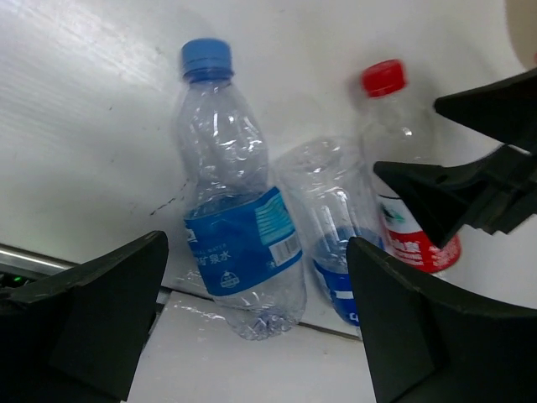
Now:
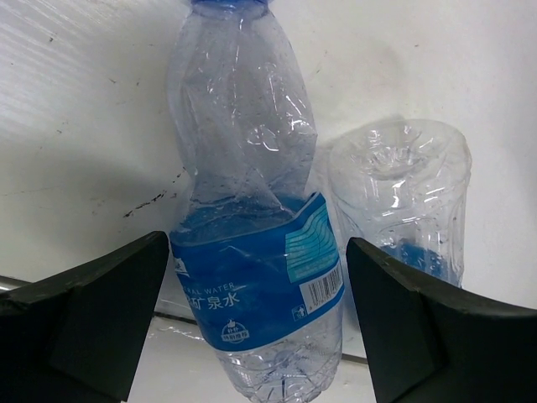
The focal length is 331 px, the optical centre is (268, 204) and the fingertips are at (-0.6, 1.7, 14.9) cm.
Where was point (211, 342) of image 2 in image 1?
[213, 293]
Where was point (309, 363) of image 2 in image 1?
[283, 305]
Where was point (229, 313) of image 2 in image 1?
[224, 265]
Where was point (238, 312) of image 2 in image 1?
[231, 264]
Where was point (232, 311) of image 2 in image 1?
[226, 263]
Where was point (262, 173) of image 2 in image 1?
[237, 173]
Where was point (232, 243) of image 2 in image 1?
[223, 217]
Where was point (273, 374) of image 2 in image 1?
[257, 311]
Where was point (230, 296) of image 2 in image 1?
[224, 253]
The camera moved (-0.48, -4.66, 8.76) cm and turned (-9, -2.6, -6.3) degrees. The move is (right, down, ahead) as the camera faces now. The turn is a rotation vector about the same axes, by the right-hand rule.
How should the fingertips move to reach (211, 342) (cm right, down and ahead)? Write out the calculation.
Same point in image 1: (213, 293)
Lens distortion: small
Corrected for the turn = (213, 293) rotated by (9, 2.6, 6.3) degrees = (223, 233)
Parallax in y = 233 - 342 = -109 px
Pixels from centre = 233 - 204 = 29 px
Depth = (focal length × move down - pixels from centre × move ahead) / parallax = (331 × (-4.66) - 29 × 8.76) / (-109) = (-1542.46 - 254.04) / (-109) = -1796.5 / (-109) = 16.5 cm
Right of the camera = (x - centre x) × depth / focal length = (211 - 268) × 16.5 / 331 = -2.8 cm
Down from the camera = (y - centre y) × depth / focal length = (342 - 204) × 16.5 / 331 = 6.9 cm
Offset = (right, down, depth) - fingertips = (-2.8, 6.9, 16.5) - (-0.6, 1.7, 14.9) = (-2.2, 5.2, 1.6) cm
Is that point where the fingertips would close? no
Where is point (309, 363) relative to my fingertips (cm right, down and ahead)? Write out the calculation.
Same point in image 1: (283, 305)
Lens distortion: small
Corrected for the turn = (283, 305) rotated by (9, 2.6, 6.3) degrees = (289, 252)
Parallax in y = 252 - 363 = -111 px
Pixels from centre = 252 - 204 = 48 px
Depth = (focal length × move down - pixels from centre × move ahead) / parallax = (331 × (-4.66) - 48 × 8.76) / (-111) = (-1542.46 - 420.48) / (-111) = -1962.94 / (-111) = 17.7 cm
Right of the camera = (x - centre x) × depth / focal length = (309 - 268) × 17.7 / 331 = 2.2 cm
Down from the camera = (y - centre y) × depth / focal length = (363 - 204) × 17.7 / 331 = 8.5 cm
Offset = (right, down, depth) - fingertips = (2.2, 8.5, 17.7) - (-0.6, 1.7, 14.9) = (2.8, 6.8, 2.8) cm
Is that point where the fingertips would close? no
